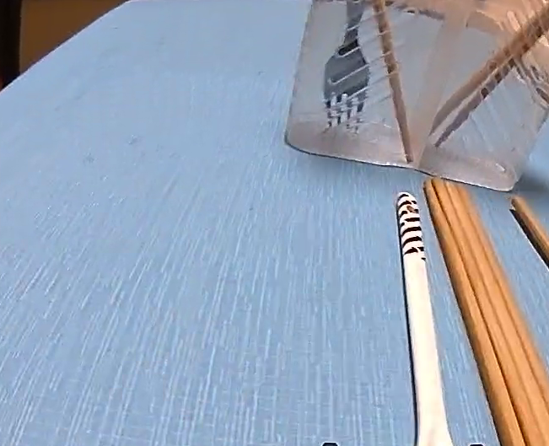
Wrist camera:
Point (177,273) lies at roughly 18.4 centimeters from the camera.
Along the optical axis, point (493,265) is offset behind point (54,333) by 5.3 centimeters.
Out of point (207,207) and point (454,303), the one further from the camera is point (207,207).
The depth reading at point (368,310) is 17.8 centimeters.
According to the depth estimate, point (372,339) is 16.5 centimeters from the camera.
